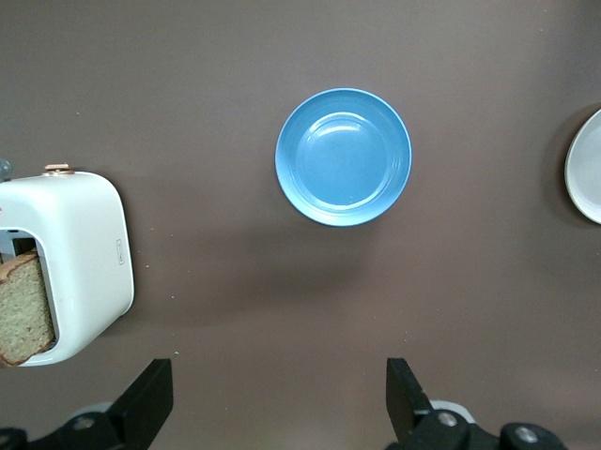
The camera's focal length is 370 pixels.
Suppose a check flags an error unless the toaster sits left of the gripper from the camera's view. Would the check pass?
[A] no
[B] yes
B
A stop to keep the toaster from being shoved away by the gripper should go on which side of the toaster, left or right, in the camera's view?
[A] right
[B] left
B
